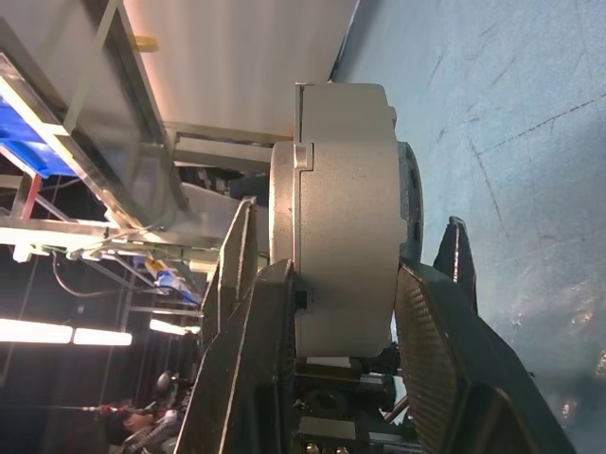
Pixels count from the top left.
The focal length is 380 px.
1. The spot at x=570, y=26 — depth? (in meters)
The spot at x=570, y=26 sits about 0.158 m away.
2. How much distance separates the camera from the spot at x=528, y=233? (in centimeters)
Estimated at 16.8 cm.
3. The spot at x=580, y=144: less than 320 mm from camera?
yes
